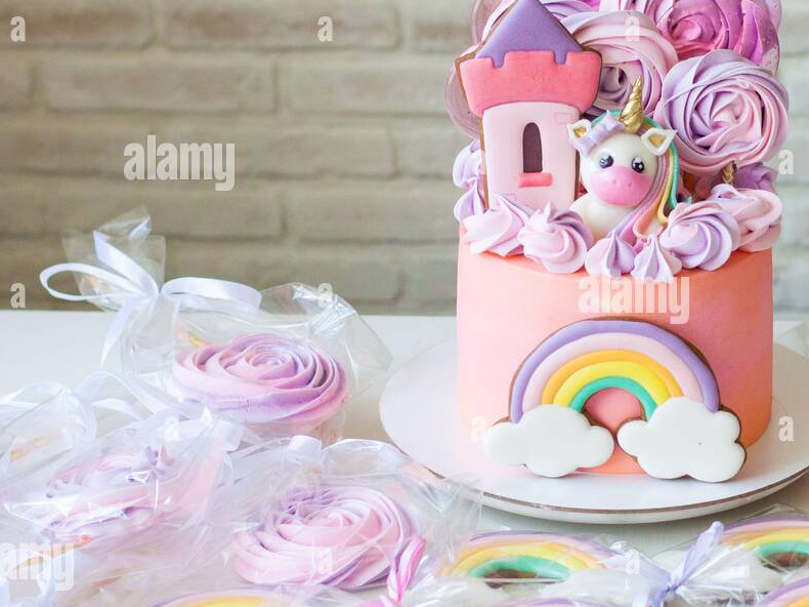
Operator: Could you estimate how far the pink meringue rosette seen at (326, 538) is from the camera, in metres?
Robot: 0.885 m
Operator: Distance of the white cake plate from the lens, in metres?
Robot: 0.926 m
